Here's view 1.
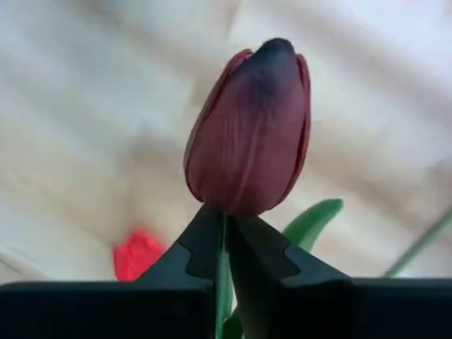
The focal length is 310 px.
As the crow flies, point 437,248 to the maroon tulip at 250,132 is 25.0 centimetres.
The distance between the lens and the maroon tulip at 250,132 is 8.7 centimetres.
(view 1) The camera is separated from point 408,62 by 24.2 centimetres.
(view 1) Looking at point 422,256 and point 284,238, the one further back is point 422,256.
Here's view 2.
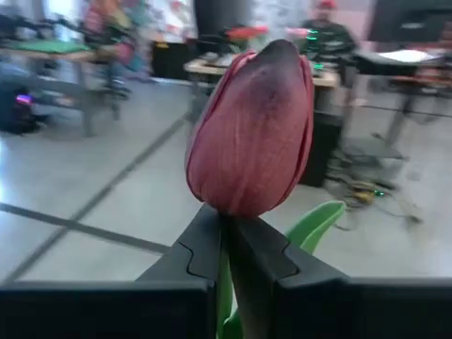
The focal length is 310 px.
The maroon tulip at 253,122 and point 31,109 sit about 378.0 centimetres from each other.
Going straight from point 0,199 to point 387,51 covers 333.0 centimetres.
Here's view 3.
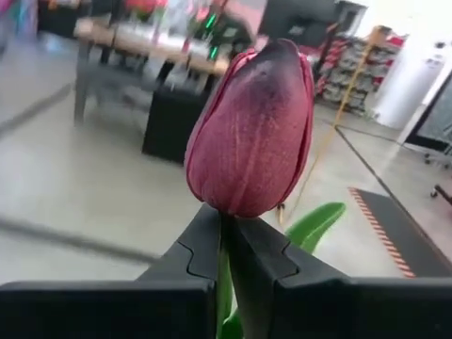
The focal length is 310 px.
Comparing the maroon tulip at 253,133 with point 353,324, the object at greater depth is the maroon tulip at 253,133.
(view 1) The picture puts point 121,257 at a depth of 22.8 centimetres.
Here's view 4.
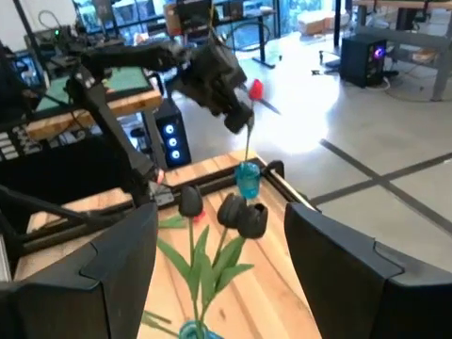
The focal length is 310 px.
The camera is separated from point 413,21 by 318.9 centimetres.
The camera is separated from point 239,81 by 64.8 centimetres.
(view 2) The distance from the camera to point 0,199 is 219.8 centimetres.
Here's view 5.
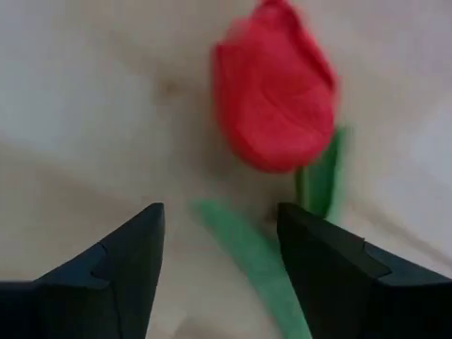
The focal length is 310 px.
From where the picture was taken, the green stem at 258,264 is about 12.5 centimetres away.
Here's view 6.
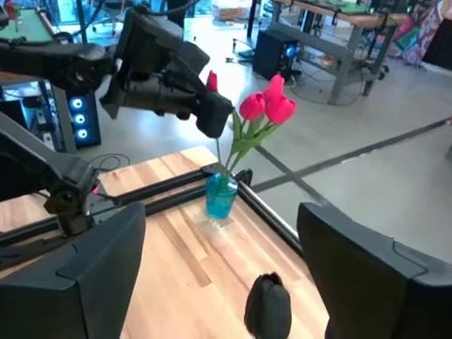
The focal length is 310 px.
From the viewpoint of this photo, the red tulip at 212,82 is 47.4 centimetres away.
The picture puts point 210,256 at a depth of 61.3 centimetres.
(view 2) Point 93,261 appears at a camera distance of 177.0 centimetres.
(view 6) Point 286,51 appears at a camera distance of 350.0 centimetres.
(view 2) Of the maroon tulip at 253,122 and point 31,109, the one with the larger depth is point 31,109.
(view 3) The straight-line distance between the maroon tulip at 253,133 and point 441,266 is 311.9 centimetres.
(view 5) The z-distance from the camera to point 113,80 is 10.4 centimetres.
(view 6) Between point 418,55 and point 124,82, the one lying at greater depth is point 418,55.
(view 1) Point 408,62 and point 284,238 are 22.7 centimetres apart.
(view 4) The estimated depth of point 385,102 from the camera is 355.9 centimetres.
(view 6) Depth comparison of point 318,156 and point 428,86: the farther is point 428,86.
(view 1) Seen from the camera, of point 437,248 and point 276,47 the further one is point 437,248.
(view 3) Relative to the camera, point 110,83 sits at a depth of 254.8 centimetres.
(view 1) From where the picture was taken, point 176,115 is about 22.4 centimetres away.
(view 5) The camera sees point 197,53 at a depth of 10.4 centimetres.
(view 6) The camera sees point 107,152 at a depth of 225.4 centimetres.
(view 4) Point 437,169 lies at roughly 236.5 centimetres from the camera.
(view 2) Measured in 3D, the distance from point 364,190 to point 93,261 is 214.9 centimetres.
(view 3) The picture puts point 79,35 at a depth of 222.6 centimetres.
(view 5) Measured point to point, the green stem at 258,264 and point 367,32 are 9.3 centimetres apart.
